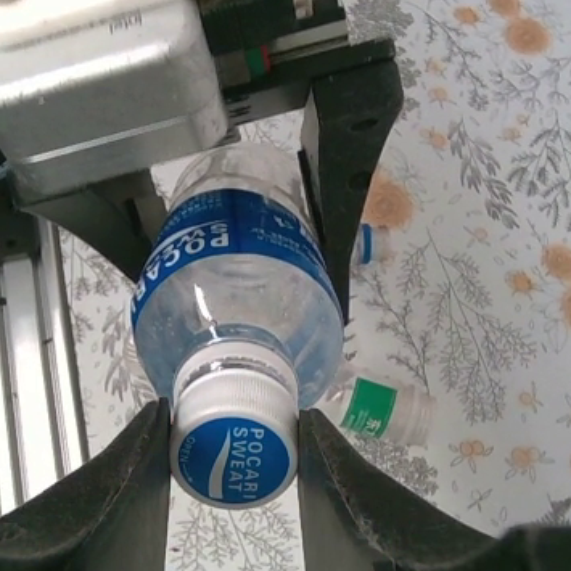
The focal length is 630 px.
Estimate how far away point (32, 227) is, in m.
0.489
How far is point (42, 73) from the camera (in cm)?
10.4
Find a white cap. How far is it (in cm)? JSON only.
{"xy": [235, 388], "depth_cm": 14.0}
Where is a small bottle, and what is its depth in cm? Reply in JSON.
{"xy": [372, 406], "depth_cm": 40.0}
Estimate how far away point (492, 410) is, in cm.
44.5
